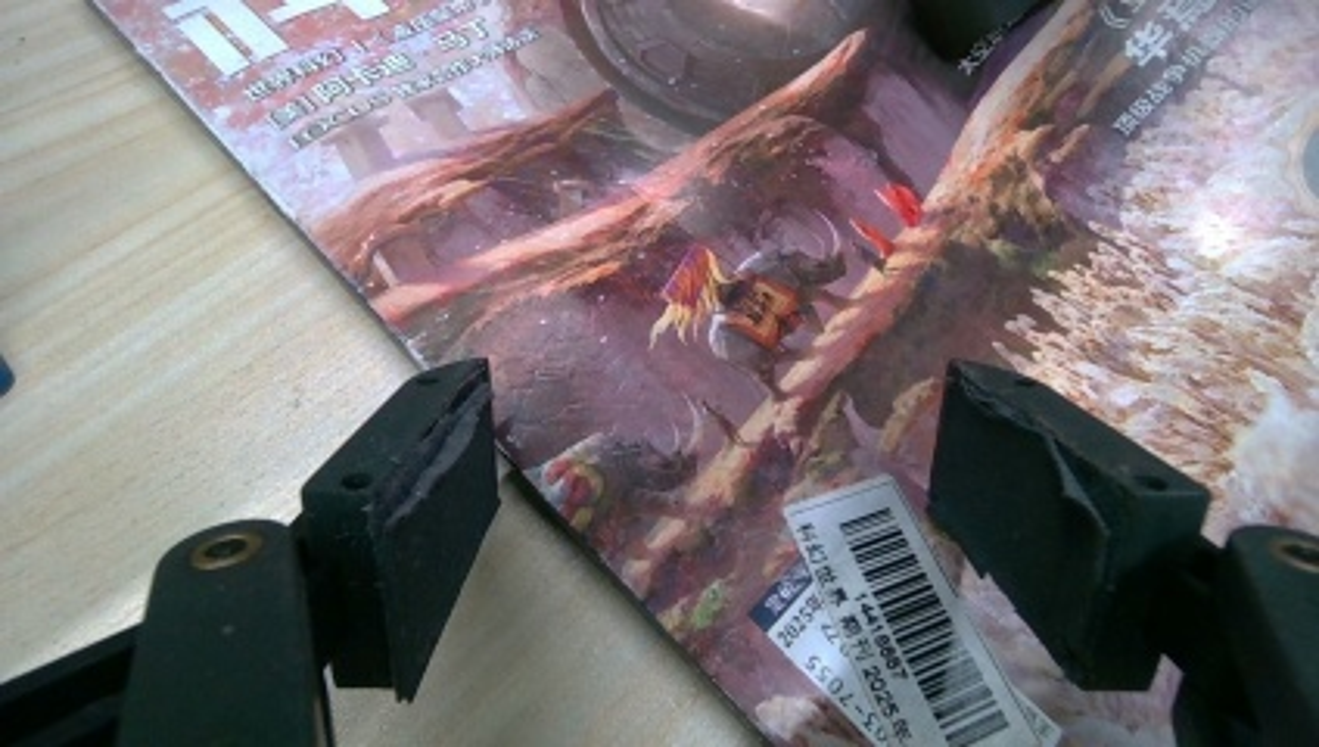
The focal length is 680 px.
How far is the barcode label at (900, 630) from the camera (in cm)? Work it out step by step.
Physical span ~ 1.8 cm
Endpoints: (851, 659), (957, 599)
Span in pixels = sqrt((957 - 851)**2 + (659 - 599)**2) = 122 px
Depth = focal length * physical span / span in pixels = 680 * 1.8 / 122 = 10.0 cm
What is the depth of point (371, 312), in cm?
12.3
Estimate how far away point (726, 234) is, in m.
0.138
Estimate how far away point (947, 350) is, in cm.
11.9
